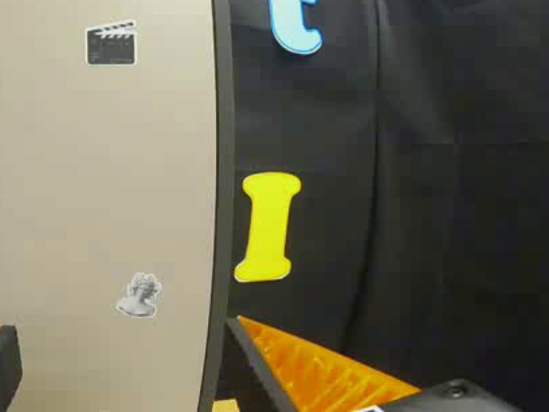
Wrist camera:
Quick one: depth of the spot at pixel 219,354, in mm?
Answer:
It's roughly 391 millimeters from the lens.
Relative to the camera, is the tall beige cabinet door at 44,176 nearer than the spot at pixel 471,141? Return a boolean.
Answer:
True
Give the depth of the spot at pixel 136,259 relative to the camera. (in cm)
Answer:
That's 34.8 centimeters.
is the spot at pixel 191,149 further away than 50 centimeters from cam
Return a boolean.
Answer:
False
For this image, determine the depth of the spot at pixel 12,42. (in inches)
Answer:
Roughly 11.0 inches from the viewpoint.
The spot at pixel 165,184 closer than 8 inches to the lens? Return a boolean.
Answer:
False
